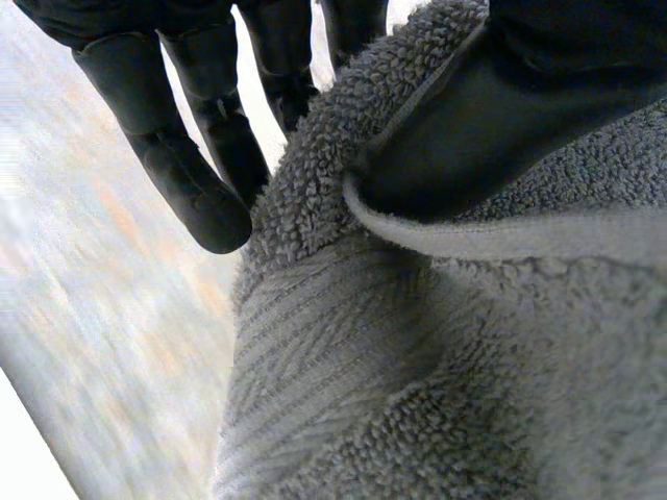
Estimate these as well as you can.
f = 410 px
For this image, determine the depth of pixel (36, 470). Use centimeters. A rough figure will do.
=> 47 cm
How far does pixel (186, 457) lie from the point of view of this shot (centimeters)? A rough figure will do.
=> 52 cm
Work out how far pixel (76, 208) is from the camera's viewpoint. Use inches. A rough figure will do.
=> 21 in
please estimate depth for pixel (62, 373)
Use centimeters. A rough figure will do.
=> 52 cm
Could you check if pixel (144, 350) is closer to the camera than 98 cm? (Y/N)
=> Y
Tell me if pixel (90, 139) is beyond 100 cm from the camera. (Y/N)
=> N
